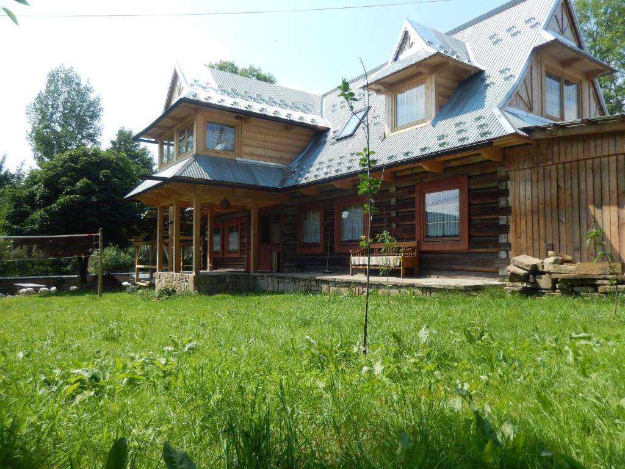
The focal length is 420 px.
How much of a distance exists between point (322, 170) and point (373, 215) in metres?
2.26

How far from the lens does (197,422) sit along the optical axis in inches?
83.4

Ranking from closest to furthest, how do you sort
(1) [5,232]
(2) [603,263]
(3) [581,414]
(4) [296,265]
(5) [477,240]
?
(3) [581,414] < (2) [603,263] < (5) [477,240] < (4) [296,265] < (1) [5,232]

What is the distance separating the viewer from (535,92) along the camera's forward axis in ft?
34.6

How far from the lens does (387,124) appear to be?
12336mm

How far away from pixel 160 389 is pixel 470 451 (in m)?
1.93

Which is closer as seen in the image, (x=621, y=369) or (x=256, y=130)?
(x=621, y=369)

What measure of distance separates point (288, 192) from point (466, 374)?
1211 cm

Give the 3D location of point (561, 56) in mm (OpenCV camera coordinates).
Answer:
(6582, -4697, 10977)

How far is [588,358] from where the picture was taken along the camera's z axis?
2.97 m

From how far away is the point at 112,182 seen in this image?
19.5 m

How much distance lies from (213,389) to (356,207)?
1054 cm

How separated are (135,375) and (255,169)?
40.1 feet

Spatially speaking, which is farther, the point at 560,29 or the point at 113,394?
the point at 560,29

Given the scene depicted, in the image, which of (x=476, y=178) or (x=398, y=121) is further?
(x=398, y=121)

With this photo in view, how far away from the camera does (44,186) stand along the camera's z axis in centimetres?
1855

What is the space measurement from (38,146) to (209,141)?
31.2 meters

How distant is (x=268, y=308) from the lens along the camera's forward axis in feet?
24.2

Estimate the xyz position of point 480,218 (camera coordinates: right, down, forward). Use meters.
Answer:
(3.85, -0.37, 9.55)

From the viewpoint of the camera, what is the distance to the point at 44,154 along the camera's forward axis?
37.1 m

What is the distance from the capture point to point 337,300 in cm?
855

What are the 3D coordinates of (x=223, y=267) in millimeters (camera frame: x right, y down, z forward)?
(-4218, 1580, 19750)

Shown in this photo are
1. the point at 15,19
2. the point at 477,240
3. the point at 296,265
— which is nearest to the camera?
the point at 15,19
